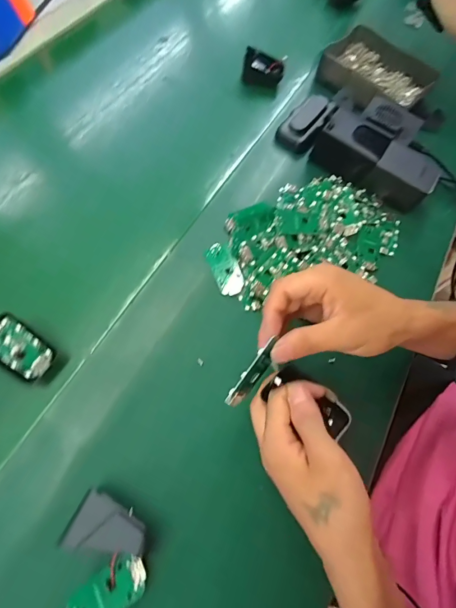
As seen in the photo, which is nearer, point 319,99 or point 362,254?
point 362,254

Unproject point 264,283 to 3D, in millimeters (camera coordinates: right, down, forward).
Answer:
(41, -25, 375)

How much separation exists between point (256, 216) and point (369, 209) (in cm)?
15.2

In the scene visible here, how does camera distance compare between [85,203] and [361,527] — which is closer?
[361,527]

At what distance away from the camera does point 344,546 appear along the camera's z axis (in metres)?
0.24

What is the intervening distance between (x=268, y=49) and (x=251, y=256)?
4.940 feet

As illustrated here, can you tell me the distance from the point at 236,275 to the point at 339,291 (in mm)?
143

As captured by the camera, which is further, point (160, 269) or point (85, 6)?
point (85, 6)

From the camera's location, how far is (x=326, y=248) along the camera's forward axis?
396 millimetres

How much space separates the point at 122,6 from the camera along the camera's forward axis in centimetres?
61.9

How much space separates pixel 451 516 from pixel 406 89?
58.3 centimetres

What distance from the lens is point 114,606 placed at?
0.28m

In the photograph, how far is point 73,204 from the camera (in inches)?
27.42

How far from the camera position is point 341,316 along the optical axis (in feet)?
0.88

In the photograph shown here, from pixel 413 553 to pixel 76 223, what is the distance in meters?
0.74

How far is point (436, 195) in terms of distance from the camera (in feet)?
1.52

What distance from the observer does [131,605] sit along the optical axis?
285 millimetres

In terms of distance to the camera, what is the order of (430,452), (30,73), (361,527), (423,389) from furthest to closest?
(30,73), (423,389), (430,452), (361,527)

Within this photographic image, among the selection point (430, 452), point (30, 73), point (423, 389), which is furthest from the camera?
point (30, 73)

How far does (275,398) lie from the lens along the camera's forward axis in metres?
0.28

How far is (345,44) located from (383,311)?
0.50 m

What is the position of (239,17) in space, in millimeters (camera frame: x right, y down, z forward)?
(48, -1188, 1272)

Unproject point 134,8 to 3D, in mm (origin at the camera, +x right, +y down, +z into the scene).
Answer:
(-196, -622, 642)
